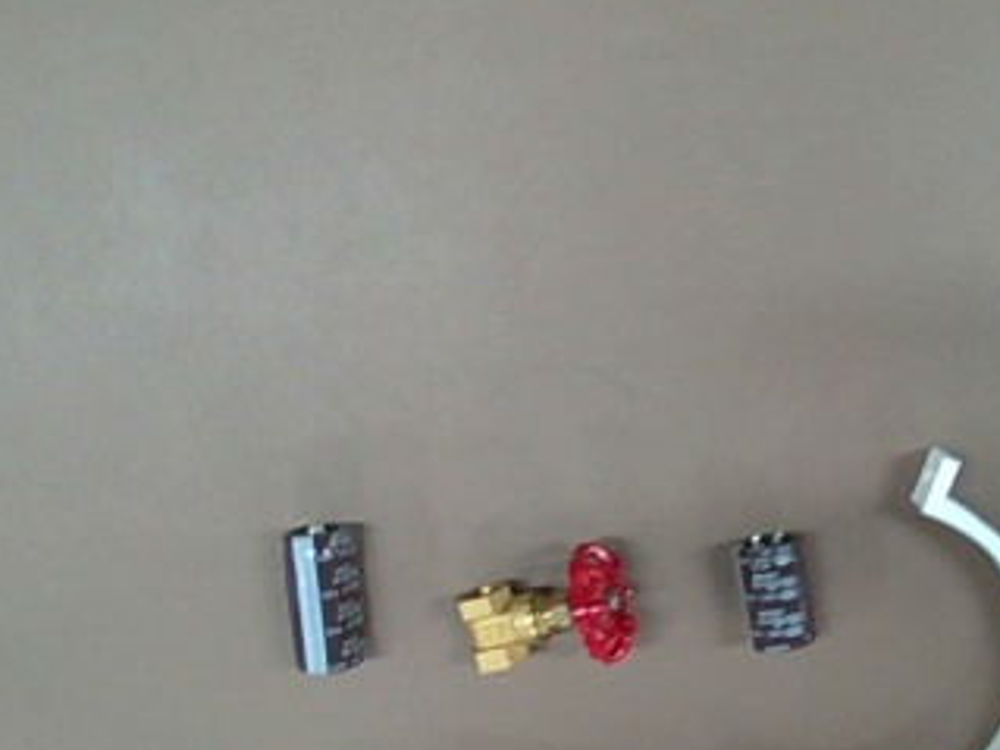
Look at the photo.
Question: Sweeping the valve seen at (509, 616) away from the capacitor seen at (321, 553) means moving it which way in the image, right or left?
Answer: right

Question: To decrease the gap between the valve seen at (509, 616) and the capacitor seen at (321, 553) by moving only the valve seen at (509, 616), do I sweep it right or left in the image?
Answer: left

